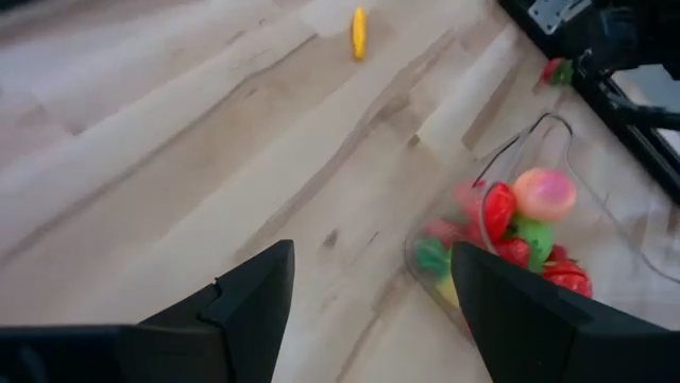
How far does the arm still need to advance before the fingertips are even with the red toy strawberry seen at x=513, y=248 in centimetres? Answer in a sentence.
It's 17.4 cm.
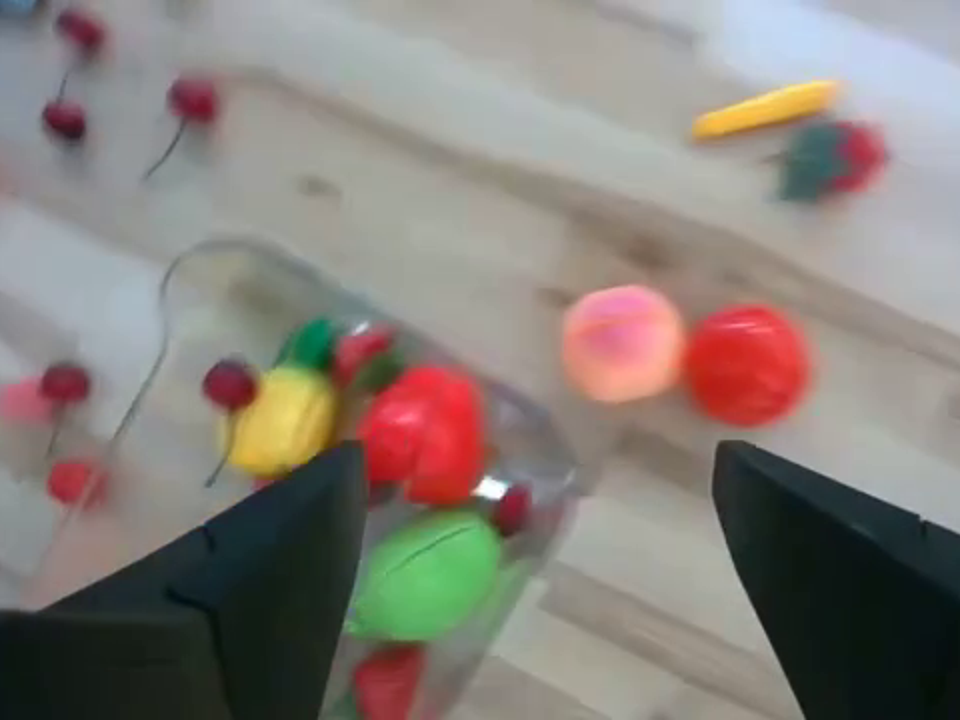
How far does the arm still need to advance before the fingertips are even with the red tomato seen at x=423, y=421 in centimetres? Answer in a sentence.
It's 15.5 cm.
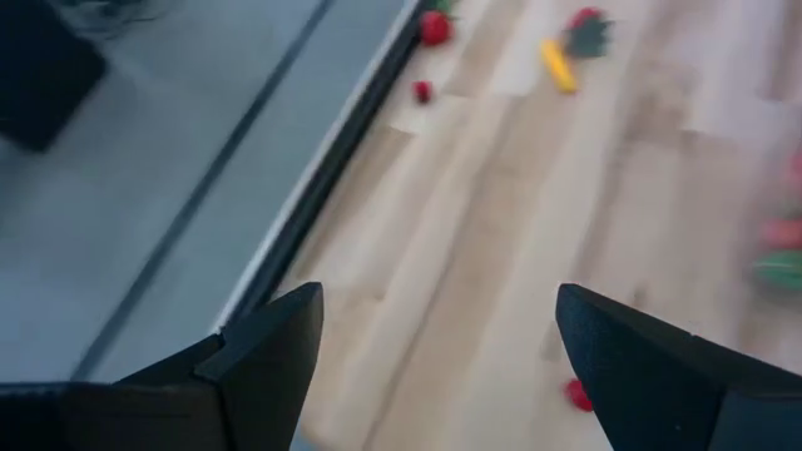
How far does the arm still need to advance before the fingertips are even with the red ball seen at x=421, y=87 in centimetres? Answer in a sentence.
It's 33.3 cm.
